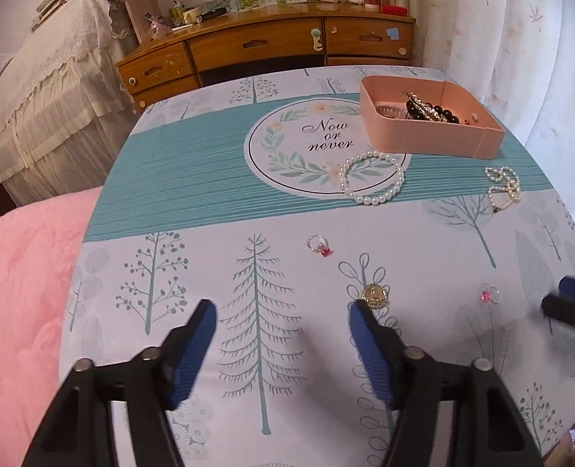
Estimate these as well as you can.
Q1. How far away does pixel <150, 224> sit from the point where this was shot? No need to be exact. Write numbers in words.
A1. ten inches

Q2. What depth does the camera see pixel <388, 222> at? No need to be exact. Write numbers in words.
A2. eight inches

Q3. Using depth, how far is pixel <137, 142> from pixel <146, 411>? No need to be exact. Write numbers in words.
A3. seventeen inches

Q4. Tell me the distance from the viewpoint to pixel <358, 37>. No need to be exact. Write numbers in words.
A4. twenty-seven inches

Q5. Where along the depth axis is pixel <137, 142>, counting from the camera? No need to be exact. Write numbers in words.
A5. fourteen inches

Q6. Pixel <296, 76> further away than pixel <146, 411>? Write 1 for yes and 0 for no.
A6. 1

